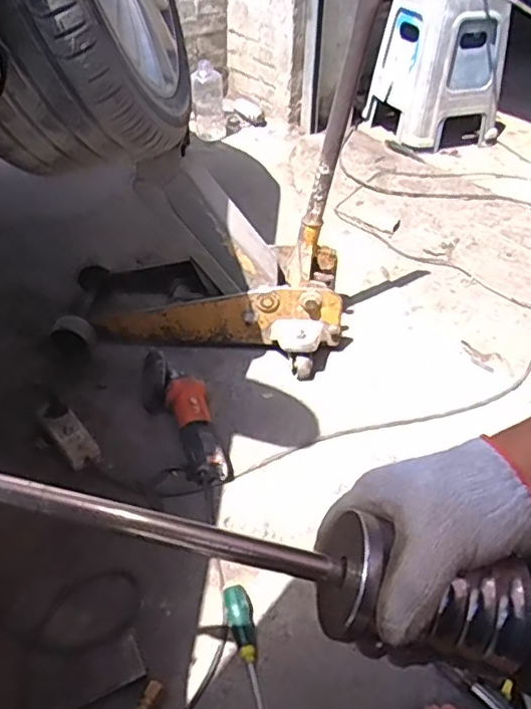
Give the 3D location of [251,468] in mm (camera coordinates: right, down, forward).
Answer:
(-23, 189, 1042)

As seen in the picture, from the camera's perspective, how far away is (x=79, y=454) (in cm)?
103.3

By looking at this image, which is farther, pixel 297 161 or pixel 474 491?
pixel 297 161

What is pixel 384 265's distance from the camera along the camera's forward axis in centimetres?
151.1

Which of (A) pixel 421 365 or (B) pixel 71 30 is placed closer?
(B) pixel 71 30

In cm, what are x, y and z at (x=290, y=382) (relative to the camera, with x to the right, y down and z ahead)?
(4.9, 5.3, 120.1)

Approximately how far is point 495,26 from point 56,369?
1.761 metres

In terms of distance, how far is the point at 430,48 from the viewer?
6.497 feet

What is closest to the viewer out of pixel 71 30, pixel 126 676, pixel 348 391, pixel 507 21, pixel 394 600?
pixel 394 600

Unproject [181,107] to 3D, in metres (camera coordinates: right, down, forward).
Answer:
(-0.138, -0.403, 1.004)

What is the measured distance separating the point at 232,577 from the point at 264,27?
1.917m

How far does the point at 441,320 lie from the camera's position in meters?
1.340

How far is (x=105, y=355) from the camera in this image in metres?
1.263

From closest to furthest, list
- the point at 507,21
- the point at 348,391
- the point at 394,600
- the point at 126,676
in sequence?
the point at 394,600 < the point at 126,676 < the point at 348,391 < the point at 507,21

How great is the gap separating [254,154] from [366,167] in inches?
15.01

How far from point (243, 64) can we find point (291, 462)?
1.759m

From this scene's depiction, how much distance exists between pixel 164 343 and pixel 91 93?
0.594m

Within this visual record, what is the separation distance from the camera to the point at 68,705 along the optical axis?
0.729 metres

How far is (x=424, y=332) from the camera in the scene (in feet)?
4.293

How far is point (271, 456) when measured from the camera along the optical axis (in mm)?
1059

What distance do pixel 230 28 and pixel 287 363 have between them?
64.55 inches

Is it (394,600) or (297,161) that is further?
(297,161)

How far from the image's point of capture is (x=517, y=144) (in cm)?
217.2
